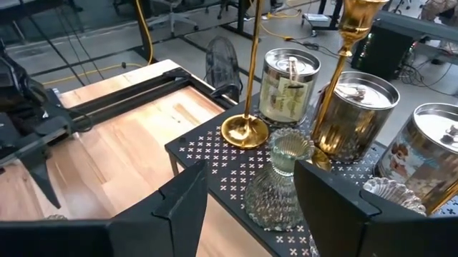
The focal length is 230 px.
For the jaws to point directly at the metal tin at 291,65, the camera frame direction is up.
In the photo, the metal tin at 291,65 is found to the right of the gripper.
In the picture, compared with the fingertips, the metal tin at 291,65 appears higher.
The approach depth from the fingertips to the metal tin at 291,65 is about 0.218 m.
